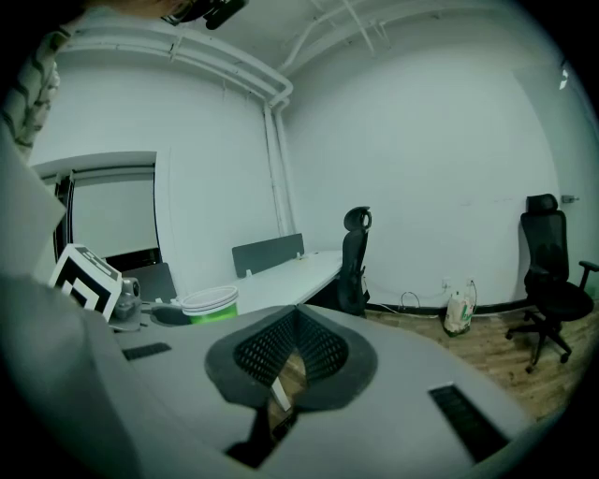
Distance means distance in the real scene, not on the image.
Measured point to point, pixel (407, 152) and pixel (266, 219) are 1476 mm apart.
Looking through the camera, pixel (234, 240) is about 1099 mm away.
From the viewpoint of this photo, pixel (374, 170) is 1179 mm away.
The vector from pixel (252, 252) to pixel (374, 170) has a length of 1327 mm.
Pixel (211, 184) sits 974 mm from the camera.
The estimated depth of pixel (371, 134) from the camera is 1114 mm.
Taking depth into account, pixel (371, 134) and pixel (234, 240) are 1609 mm apart.
